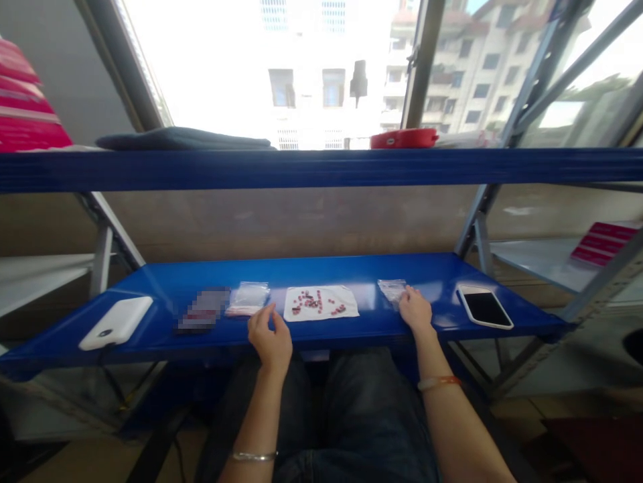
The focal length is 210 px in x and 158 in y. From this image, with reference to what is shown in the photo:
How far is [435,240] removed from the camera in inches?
43.53

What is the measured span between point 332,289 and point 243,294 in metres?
0.226

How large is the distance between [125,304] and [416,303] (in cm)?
64.8

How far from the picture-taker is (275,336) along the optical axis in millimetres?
347

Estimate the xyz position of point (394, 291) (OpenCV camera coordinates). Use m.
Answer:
(0.187, 0.169, 0.544)

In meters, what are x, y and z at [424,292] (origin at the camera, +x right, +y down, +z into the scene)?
(0.415, 0.273, 0.855)

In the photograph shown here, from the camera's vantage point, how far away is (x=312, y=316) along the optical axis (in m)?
0.477

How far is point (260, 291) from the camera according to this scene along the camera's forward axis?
0.544 m

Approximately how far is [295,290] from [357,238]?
558mm

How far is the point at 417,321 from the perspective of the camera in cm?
40.6

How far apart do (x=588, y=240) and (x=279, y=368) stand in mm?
893

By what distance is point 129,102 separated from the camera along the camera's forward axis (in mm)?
649

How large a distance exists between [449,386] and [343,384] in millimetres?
237

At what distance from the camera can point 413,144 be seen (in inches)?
10.20

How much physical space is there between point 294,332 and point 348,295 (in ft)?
0.573

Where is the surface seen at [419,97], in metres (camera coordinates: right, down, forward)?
(0.323, -0.634, 0.707)

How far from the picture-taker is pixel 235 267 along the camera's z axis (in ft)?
3.357

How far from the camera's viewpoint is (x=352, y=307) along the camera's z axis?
50.4cm
